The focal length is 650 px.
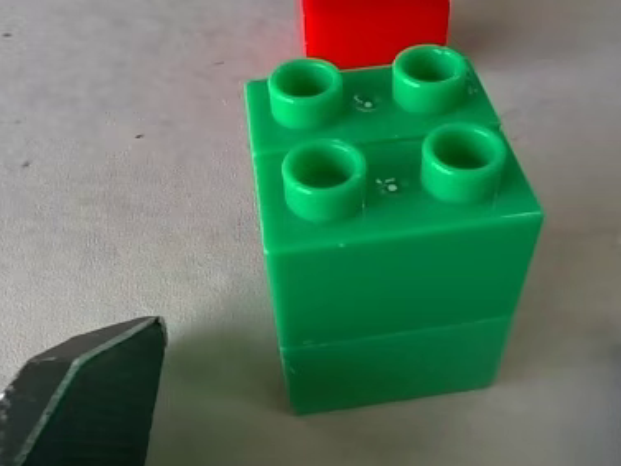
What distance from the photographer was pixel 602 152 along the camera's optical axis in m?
0.126

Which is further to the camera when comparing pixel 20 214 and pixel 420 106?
pixel 20 214

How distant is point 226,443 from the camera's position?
9.4cm

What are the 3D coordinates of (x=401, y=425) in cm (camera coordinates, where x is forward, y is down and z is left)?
(9.4, 2.9, -1.3)

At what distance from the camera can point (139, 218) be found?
0.125 meters

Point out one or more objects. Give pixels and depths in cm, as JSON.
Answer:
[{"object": "green cube", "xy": [391, 229], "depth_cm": 7.2}]

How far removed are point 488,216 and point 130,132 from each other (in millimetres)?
92

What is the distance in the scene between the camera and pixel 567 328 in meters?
0.100

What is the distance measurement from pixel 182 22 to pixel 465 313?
119mm

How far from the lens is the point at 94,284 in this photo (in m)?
0.114

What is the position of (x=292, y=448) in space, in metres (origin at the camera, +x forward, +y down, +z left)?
(0.093, 0.032, 0.003)

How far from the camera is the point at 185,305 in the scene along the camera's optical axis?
0.110 meters

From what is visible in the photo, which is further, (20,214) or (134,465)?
(20,214)

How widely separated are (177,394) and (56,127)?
0.240 feet

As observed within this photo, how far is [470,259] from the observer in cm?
7.6

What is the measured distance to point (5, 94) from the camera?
0.500ft

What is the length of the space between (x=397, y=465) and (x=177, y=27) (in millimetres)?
123

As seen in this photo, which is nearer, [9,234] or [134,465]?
[134,465]
